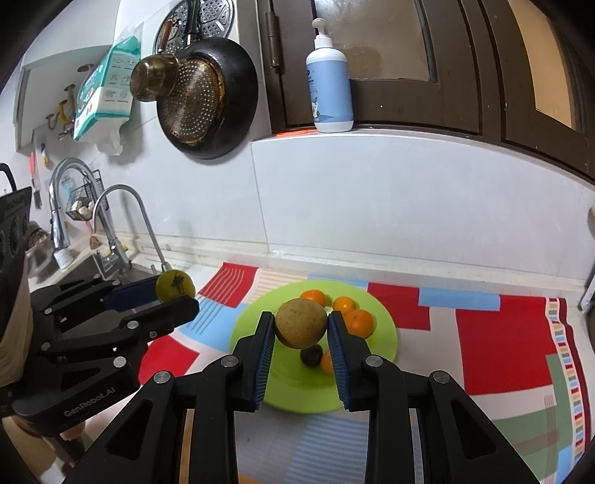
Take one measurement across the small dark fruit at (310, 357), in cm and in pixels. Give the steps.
True size ≈ 2.6 cm
Edge pixels: (301, 361), (323, 353)
Size in pixels = √((323 − 301)² + (361 − 353)²) = 23 px
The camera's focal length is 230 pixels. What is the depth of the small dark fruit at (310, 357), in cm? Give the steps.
Depth = focal length × true size ÷ size in pixels = 230 × 2.6 ÷ 23 = 26.0 cm
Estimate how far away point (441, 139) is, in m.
0.23
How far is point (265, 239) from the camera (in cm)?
41.7
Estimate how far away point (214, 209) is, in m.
0.42
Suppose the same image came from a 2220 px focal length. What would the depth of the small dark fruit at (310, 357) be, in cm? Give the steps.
Depth = focal length × true size ÷ size in pixels = 2220 × 2.6 ÷ 23 = 251.0 cm
